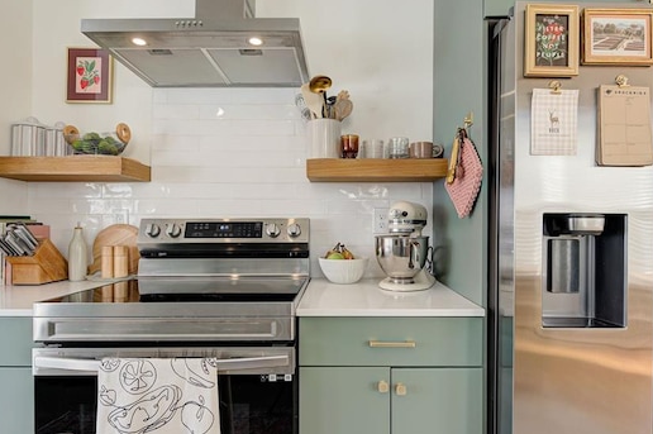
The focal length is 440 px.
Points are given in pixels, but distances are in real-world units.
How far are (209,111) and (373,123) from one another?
0.80m

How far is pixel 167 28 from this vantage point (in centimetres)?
155

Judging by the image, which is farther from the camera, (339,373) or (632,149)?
(339,373)

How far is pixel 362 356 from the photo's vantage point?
1.41 metres

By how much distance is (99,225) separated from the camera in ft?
7.14

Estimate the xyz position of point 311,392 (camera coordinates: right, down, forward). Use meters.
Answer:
(-0.05, 0.57, 1.40)

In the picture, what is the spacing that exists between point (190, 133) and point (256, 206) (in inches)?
19.0

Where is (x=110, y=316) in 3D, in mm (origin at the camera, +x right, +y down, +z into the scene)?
(-661, 308, 1364)

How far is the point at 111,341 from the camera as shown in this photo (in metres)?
1.36

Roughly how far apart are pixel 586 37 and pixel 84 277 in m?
2.19

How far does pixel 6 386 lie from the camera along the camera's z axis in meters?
1.42

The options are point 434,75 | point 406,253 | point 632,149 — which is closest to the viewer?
point 632,149

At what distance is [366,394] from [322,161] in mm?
945

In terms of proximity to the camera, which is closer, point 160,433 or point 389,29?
point 160,433

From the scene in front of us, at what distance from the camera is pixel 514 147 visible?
48.7 inches

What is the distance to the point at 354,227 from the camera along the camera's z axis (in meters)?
2.14

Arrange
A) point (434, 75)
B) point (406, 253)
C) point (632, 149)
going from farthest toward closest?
point (434, 75), point (406, 253), point (632, 149)

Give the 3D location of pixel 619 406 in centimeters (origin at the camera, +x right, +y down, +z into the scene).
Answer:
(84, 54, 121)

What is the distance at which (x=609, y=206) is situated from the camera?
3.96ft

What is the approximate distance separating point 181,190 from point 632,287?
187cm

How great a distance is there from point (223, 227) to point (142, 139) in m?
0.61

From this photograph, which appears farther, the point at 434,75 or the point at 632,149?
the point at 434,75

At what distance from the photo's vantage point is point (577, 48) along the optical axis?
4.02 ft
